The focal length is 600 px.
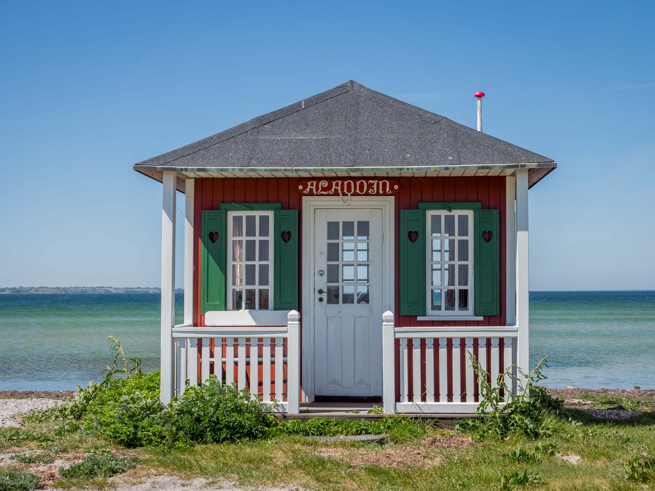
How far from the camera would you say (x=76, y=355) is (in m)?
24.5

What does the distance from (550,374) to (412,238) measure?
14.1 m

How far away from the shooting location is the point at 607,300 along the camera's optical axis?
258 feet

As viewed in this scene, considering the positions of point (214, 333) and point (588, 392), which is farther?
point (588, 392)

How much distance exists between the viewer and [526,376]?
6352mm

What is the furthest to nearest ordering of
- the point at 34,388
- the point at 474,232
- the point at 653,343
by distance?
the point at 653,343
the point at 34,388
the point at 474,232

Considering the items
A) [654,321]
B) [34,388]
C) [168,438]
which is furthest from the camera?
[654,321]

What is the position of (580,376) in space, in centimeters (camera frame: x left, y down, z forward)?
(-776, 403, 1852)

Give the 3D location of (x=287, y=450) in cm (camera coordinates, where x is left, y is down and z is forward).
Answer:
(38, 194, 570)

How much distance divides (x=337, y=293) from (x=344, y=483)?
3078 mm

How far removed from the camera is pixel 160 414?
633 cm

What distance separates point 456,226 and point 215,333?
3.18 metres

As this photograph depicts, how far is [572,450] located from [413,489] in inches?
75.5

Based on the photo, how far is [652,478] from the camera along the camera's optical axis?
4.75 meters

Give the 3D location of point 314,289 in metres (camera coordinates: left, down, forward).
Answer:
(0.16, 0.55, 7.63)

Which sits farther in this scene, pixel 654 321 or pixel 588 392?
pixel 654 321

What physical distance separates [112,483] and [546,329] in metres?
36.4

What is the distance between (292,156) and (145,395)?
10.4 ft

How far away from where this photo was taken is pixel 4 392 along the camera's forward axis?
13.6m

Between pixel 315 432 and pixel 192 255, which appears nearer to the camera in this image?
pixel 315 432

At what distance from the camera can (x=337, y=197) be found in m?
7.57

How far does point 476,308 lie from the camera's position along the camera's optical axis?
7.30 meters

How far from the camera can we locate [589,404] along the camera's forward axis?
10758 mm
